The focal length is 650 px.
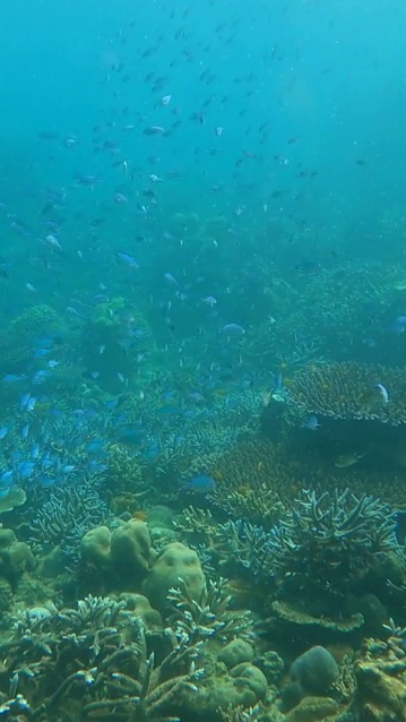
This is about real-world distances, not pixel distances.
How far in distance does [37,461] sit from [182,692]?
18.1ft

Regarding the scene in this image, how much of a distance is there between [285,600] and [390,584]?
3.20ft

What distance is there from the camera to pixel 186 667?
5551 millimetres

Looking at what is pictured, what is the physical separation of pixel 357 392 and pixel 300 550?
347 cm

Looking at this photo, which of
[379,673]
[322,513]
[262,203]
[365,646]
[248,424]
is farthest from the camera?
[262,203]

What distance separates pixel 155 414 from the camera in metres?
13.1

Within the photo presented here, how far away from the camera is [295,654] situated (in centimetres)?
618

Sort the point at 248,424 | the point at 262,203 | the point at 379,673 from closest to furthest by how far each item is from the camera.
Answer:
1. the point at 379,673
2. the point at 248,424
3. the point at 262,203

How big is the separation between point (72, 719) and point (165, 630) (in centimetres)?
98

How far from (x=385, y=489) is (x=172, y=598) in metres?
3.36

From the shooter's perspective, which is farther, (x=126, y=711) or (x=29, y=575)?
(x=29, y=575)

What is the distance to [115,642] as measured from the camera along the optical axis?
17.9 feet

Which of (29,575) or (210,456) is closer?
(29,575)

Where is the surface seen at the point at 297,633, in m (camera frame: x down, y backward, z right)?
(2.44, -6.32, 0.83)

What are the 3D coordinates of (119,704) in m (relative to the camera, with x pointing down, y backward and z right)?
(2.58, -5.17, -0.66)

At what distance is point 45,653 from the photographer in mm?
5326

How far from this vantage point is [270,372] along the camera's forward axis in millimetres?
15679

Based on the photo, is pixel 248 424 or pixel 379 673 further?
pixel 248 424

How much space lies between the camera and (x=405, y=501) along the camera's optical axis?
8208mm

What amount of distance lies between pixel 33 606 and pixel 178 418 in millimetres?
6342

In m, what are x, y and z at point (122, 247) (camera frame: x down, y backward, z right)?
(-5.18, -28.75, -3.67)

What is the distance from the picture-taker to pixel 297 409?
31.9ft

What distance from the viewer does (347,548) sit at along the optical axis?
6.40m
